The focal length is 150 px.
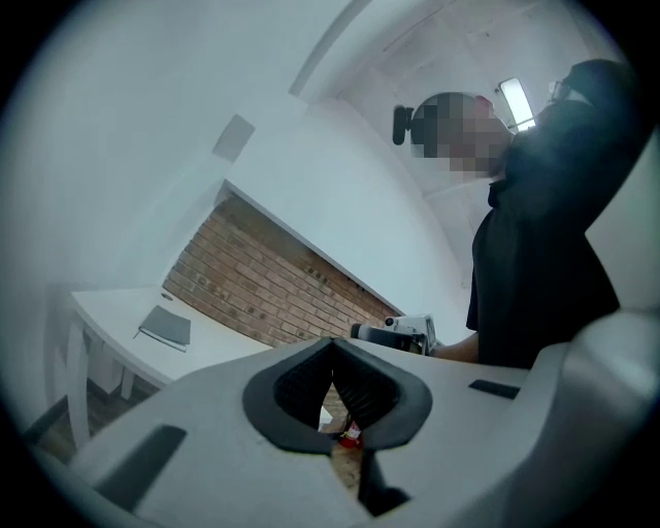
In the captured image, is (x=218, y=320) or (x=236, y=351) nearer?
(x=236, y=351)

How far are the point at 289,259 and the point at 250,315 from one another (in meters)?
0.42

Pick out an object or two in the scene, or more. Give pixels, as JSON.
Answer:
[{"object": "closed notebook", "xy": [166, 328]}]

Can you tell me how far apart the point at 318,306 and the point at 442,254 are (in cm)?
219.6

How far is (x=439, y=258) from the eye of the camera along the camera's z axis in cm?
204.5

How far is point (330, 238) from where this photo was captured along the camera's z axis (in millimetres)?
1009

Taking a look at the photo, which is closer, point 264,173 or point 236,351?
point 236,351

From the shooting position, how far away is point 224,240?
31.25 inches

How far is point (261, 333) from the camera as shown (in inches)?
33.09

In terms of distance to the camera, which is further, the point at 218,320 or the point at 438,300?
the point at 438,300

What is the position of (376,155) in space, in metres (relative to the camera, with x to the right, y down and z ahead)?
(0.506, -1.142, 1.453)

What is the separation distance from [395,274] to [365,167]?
3.396 ft

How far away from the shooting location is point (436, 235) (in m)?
2.06

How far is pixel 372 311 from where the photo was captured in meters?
1.35

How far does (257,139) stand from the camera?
0.77m

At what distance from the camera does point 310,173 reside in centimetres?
97.5

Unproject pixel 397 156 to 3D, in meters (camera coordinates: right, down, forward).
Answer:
(0.875, -1.360, 1.703)

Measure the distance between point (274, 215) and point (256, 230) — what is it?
179mm
